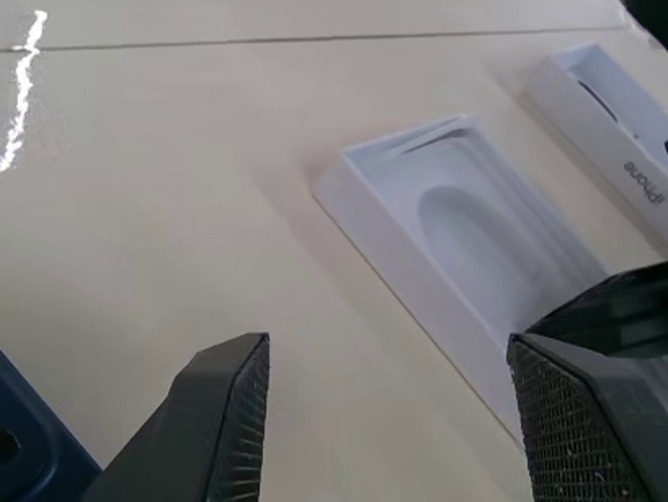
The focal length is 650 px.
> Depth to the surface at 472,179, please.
Roughly 0.292 m
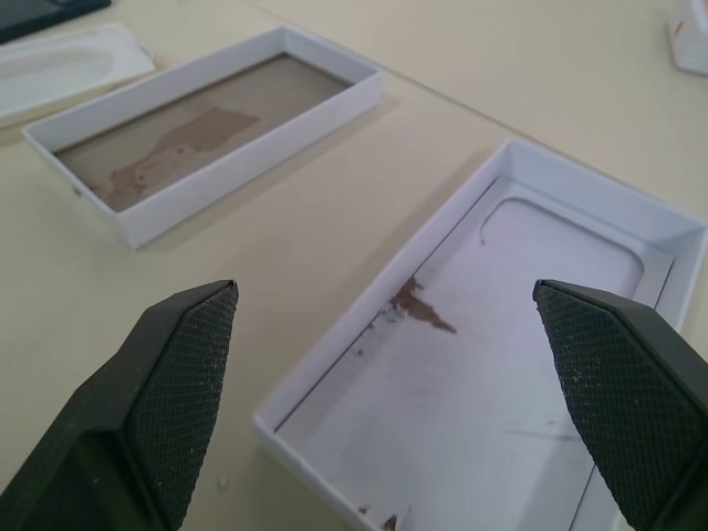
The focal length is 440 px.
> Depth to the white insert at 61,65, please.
Roughly 0.307 m
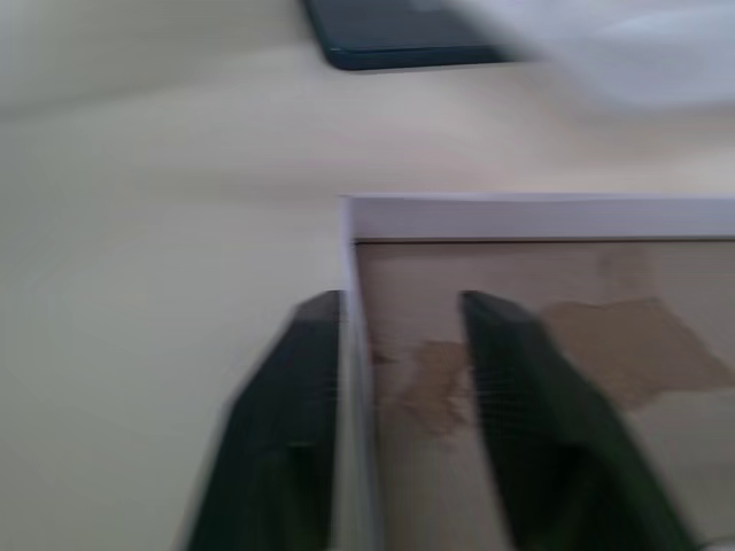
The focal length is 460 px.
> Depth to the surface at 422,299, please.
Roughly 0.130 m
